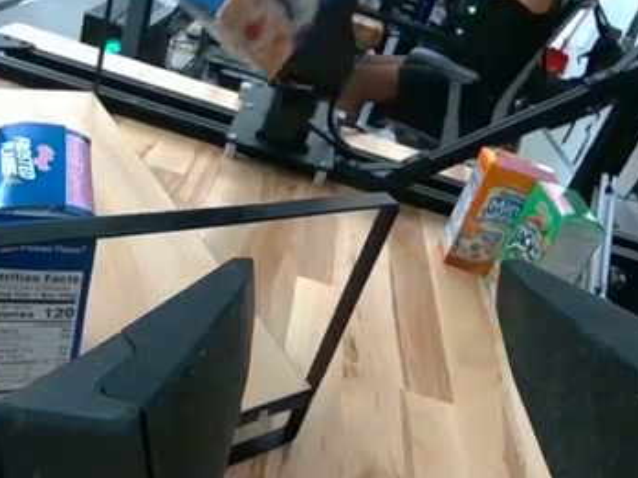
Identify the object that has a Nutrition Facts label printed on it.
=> It is a blue package of frosted flakes cereal.
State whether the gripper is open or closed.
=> The gripper is open.
Is the standing box near x=24, y=281 beyond where the jaws end up after a 0.17 meters advance along their pointing direction?
=> No
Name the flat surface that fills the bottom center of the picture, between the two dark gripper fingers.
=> It is a wooden tabletop.
What lateral correction lines the TCP up with the standing box near x=24, y=281? (Unit: m) Just the number. Count right as positive.
=> -0.126
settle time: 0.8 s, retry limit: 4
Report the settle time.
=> 0.8 s
